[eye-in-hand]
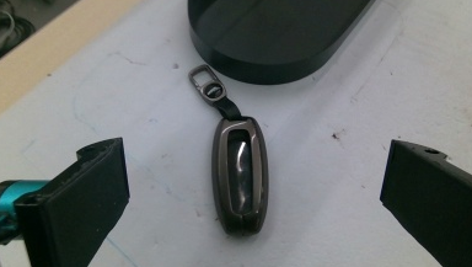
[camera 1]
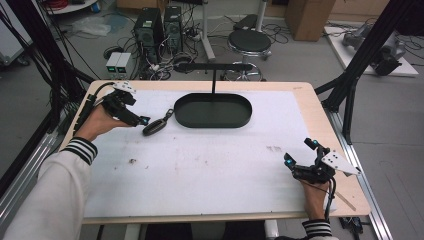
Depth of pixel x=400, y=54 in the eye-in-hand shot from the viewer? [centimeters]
25.4
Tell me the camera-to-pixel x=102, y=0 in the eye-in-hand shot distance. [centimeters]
30.9
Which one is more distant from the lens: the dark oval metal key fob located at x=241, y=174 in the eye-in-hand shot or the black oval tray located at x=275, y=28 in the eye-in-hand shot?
black oval tray
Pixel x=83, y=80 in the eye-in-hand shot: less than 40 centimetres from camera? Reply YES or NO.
YES
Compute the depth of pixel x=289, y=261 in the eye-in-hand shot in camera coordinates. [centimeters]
18.3
